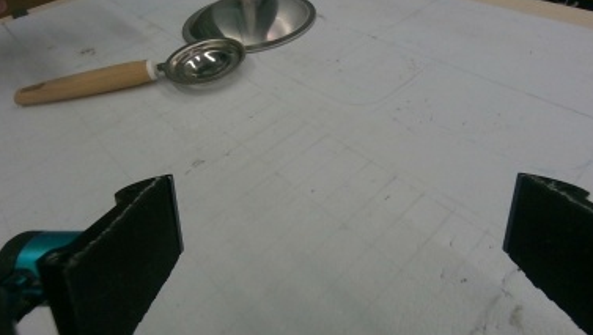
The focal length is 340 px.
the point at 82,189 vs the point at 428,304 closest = point at 428,304
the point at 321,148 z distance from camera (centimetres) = 23.2
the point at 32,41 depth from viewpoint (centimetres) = 40.1
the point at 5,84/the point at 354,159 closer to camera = point at 354,159
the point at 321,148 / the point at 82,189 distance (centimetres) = 16.1
